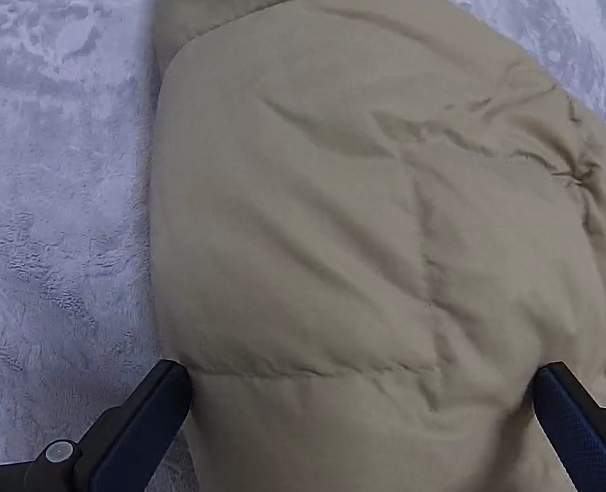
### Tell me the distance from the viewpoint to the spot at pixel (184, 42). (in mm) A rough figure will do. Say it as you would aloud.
one hundred fifty millimetres

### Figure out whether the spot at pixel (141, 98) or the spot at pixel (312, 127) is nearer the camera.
the spot at pixel (312, 127)

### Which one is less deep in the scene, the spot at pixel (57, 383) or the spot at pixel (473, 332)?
the spot at pixel (473, 332)

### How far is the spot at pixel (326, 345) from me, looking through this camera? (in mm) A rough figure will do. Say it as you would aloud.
one hundred four millimetres

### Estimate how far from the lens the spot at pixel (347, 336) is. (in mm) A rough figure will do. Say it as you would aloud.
one hundred three millimetres

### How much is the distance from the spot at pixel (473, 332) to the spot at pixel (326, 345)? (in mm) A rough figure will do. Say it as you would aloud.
forty-one millimetres

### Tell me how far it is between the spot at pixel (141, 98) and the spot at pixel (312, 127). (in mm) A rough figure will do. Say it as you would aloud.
one hundred twenty millimetres

